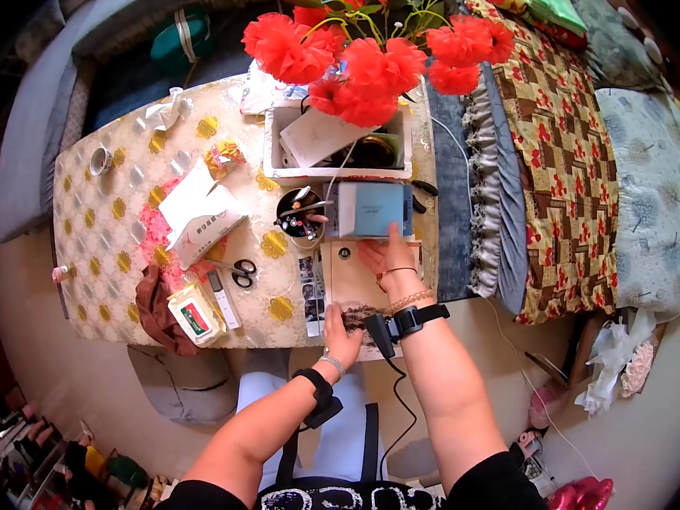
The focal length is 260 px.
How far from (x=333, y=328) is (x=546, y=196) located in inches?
29.30

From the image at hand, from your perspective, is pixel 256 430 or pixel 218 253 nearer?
pixel 256 430

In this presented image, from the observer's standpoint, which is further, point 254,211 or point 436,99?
point 436,99

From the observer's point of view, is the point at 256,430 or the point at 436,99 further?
the point at 436,99

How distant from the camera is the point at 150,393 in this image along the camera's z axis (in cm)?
95.4

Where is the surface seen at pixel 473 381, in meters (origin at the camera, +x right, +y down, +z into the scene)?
(0.173, 0.159, 0.275)

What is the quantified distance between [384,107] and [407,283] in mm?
246

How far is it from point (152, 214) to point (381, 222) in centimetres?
57.1

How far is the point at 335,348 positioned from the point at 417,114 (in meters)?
0.560

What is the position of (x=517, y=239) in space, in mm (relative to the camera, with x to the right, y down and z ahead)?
(572, -59, 702)

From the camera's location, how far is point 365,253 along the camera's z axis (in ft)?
1.550

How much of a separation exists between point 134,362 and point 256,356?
0.736 m

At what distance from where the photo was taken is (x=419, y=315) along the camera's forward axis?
1.124 feet

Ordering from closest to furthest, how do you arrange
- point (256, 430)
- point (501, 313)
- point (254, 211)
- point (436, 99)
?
1. point (256, 430)
2. point (254, 211)
3. point (436, 99)
4. point (501, 313)

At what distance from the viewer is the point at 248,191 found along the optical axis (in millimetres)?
564

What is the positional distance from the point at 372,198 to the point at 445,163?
756mm

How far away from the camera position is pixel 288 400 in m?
0.316

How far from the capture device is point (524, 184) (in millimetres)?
652

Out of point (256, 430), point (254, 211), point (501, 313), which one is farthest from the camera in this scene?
point (501, 313)

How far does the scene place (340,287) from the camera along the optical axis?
22.00 inches

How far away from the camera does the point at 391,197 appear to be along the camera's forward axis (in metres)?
0.446

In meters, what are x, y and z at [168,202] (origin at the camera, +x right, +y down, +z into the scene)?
(-0.426, -0.139, 0.543)

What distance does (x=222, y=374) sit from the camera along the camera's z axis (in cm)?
96.3
